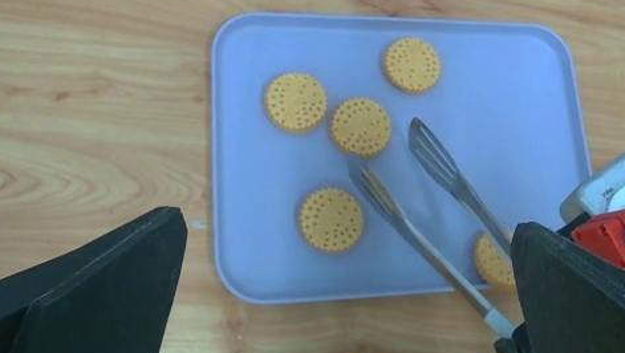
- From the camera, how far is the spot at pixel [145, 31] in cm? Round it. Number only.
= 44
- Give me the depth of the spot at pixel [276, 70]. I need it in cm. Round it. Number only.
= 45
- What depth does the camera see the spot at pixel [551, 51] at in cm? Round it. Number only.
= 49
